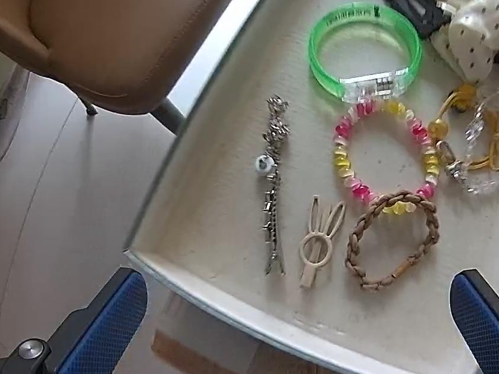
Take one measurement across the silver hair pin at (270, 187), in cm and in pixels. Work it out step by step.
Physical size ≈ 11.3 cm
Edges: (268, 273), (273, 96)
Apparent size = sqrt((273 - 268)^2 + (273 - 96)^2) = 177 px
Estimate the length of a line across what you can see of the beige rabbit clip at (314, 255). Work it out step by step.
Physical size ≈ 5.0 cm
Edges: (306, 287), (328, 206)
Apparent size = sqrt((328 - 306)^2 + (287 - 206)^2) = 84 px
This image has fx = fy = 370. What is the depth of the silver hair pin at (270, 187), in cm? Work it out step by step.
Depth = focal length * physical size / apparent size = 370 * 11.3 / 177 = 23.6 cm
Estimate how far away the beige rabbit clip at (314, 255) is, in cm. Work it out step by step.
Depth = focal length * physical size / apparent size = 370 * 5.0 / 84 = 22.0 cm
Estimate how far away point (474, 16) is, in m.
0.205
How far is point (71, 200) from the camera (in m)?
0.875
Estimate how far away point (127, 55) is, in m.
0.428
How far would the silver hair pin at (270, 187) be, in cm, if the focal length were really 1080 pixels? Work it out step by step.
Depth = focal length * physical size / apparent size = 1080 * 11.3 / 177 = 68.9 cm
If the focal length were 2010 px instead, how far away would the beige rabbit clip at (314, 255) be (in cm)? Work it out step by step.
Depth = focal length * physical size / apparent size = 2010 * 5.0 / 84 = 119.6 cm
